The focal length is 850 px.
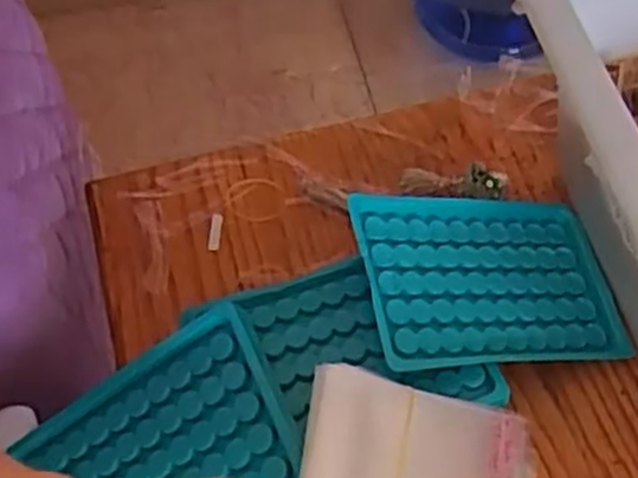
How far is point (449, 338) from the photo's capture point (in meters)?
0.38

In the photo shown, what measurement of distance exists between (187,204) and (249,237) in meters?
0.04

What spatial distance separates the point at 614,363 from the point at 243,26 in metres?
1.02

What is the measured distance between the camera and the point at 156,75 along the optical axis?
1246 mm

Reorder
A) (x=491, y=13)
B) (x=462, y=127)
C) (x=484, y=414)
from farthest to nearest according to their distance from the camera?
1. (x=491, y=13)
2. (x=462, y=127)
3. (x=484, y=414)

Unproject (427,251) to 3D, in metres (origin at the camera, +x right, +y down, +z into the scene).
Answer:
(0.053, 0.006, 0.408)

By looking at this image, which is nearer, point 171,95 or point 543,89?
point 543,89

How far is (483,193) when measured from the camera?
43.2 centimetres

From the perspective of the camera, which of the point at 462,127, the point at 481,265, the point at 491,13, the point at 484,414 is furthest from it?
the point at 491,13

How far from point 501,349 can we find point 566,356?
36 mm

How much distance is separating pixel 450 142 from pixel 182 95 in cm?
82.2

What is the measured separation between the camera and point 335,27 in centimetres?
128.0

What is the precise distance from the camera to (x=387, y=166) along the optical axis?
0.48 metres

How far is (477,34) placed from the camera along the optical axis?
1.15m

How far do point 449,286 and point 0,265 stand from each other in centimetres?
20.7

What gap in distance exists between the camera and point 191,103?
1250mm

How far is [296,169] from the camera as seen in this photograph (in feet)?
1.55

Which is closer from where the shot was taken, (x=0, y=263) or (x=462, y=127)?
(x=0, y=263)

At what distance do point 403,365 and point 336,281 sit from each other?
6.8 cm

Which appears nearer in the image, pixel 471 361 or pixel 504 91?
pixel 471 361

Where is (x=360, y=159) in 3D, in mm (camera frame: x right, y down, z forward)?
(24, -45, 483)

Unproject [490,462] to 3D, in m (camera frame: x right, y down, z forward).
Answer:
(0.076, 0.099, 0.367)

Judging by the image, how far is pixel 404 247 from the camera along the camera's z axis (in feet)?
1.32
